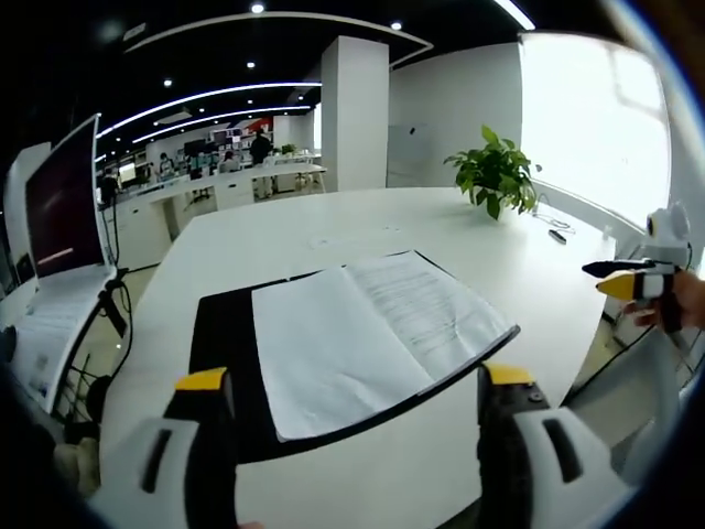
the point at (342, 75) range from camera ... 2.14 meters.
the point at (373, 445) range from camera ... 0.18 meters.
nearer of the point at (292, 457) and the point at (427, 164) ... The point at (292, 457).
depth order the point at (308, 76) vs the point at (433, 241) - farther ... The point at (308, 76).
